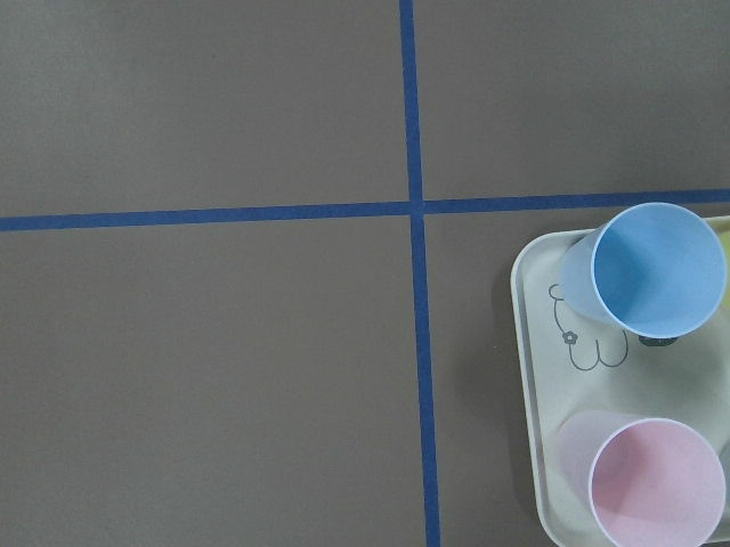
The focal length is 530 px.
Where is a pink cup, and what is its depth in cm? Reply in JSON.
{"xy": [656, 480], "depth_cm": 33.7}
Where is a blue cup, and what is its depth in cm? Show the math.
Pixel: (656, 272)
Endpoints: (609, 221), (686, 333)
Apparent size = sqrt((686 - 609)^2 + (333 - 221)^2) = 136 px
Real size: about 8.4 cm
Distance from the camera = focal length * real size / apparent size = 530 * 8.4 / 136 = 32.7 cm
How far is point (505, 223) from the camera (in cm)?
38.1
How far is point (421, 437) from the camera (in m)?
0.370
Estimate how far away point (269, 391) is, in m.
0.372
